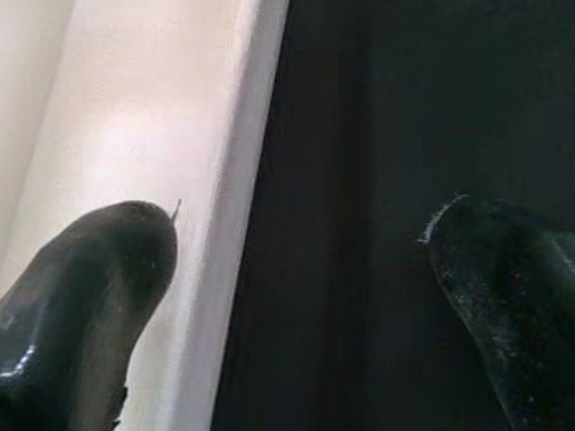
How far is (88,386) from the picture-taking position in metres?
0.066

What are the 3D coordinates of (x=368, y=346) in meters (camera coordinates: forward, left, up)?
(0.108, -0.016, -0.026)

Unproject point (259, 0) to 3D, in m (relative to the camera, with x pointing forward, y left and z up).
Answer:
(0.106, 0.006, 0.043)

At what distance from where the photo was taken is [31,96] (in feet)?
0.513

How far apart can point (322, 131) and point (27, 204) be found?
89 mm

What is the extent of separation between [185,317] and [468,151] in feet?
0.229

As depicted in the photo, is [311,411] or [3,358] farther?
[311,411]

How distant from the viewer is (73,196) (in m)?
0.147

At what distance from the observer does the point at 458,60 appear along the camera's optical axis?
4.95 inches

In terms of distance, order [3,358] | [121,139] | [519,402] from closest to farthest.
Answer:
1. [3,358]
2. [519,402]
3. [121,139]

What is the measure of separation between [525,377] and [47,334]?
63mm

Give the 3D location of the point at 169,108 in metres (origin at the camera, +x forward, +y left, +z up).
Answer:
(0.141, 0.031, 0.029)

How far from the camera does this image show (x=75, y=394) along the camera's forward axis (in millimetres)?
63

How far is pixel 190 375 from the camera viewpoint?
3.47 inches

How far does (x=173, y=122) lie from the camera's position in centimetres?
13.8

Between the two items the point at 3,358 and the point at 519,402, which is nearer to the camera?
the point at 3,358

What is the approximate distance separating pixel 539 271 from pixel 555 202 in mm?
43

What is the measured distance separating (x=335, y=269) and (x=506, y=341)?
43mm

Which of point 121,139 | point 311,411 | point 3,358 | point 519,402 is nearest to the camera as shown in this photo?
point 3,358

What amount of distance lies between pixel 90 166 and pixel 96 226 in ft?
0.253

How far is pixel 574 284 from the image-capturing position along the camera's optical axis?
0.222 ft

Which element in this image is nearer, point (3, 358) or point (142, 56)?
point (3, 358)

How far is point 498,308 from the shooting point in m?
0.081
